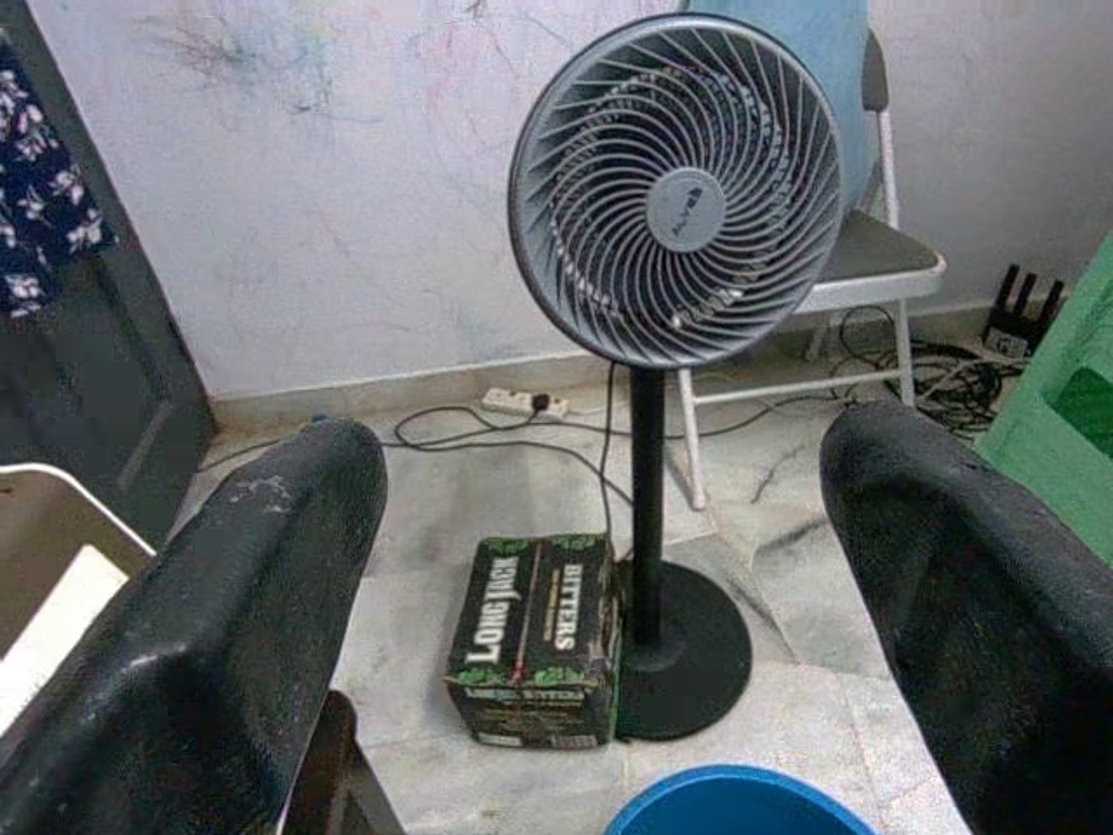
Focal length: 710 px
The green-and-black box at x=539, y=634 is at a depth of 85.5 cm.
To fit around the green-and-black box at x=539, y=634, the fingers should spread 20.2 cm.
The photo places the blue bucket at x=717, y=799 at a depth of 62.9 cm.
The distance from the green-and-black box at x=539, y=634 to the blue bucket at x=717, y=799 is 29.1 cm.
